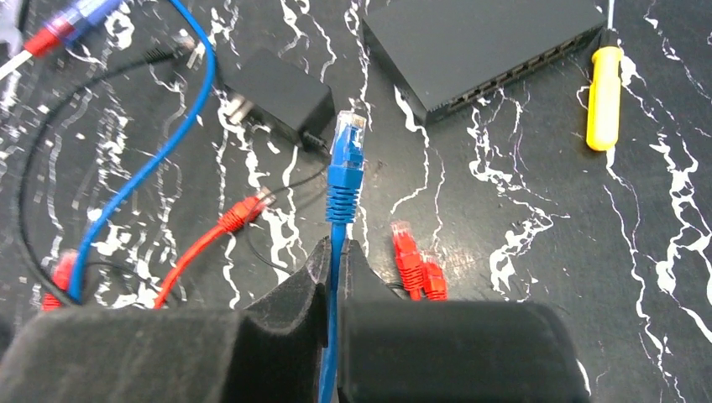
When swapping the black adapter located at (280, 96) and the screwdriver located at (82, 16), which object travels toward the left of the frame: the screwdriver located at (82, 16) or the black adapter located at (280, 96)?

the black adapter

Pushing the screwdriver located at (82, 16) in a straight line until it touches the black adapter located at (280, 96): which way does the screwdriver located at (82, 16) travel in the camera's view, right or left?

right

